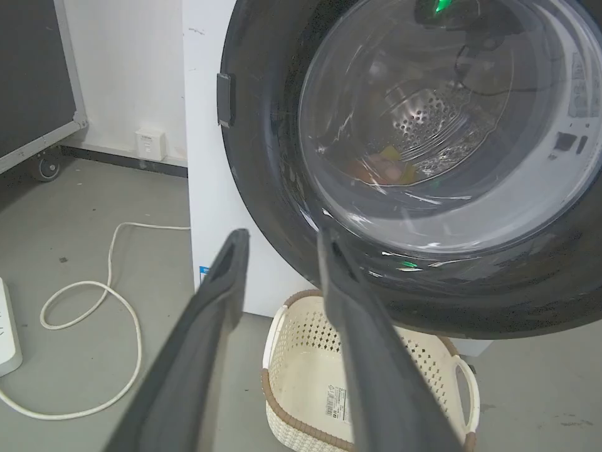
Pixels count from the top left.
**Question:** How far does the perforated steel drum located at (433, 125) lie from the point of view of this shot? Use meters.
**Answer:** 0.429 m

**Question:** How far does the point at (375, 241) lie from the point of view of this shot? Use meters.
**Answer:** 0.478 m

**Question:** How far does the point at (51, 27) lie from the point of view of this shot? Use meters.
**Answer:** 0.811 m

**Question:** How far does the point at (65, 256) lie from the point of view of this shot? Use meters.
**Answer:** 0.745 m

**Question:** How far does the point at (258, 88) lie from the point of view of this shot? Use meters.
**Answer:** 0.367 m

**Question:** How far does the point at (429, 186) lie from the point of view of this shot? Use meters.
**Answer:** 0.475 m

